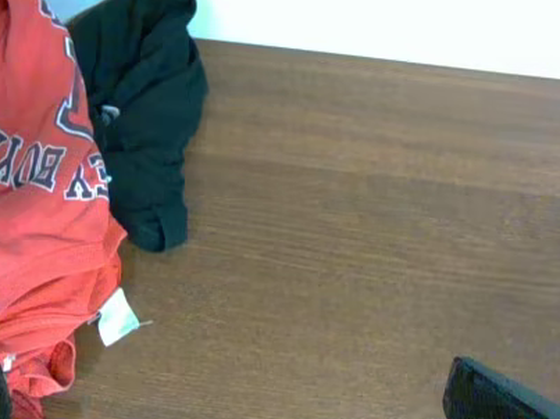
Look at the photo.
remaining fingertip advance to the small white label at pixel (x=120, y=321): 0.227 meters.
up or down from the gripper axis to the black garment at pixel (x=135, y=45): Up.
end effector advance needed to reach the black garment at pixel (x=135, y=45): 0.390 meters.
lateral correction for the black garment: 0.090 meters to the left.
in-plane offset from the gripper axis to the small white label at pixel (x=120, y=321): 0.090 meters to the left, then 0.163 meters down.
